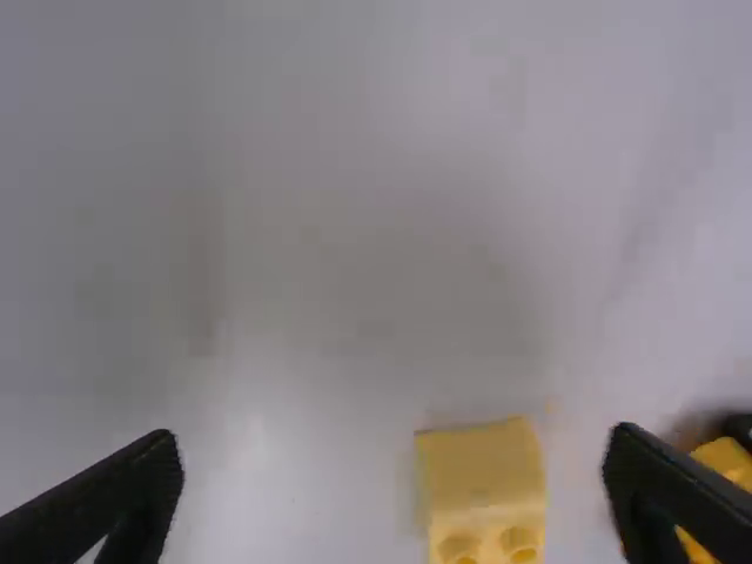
[request] How much left-right adjustment before the fingers are lined up with the yellow block seen at x=482, y=472 in m?
[reply] right 0.025
[request] Give the along-axis distance from the fingertip plane to the yellow block seen at x=482, y=472. Measure in m. Digits only.
[reply] 0.018
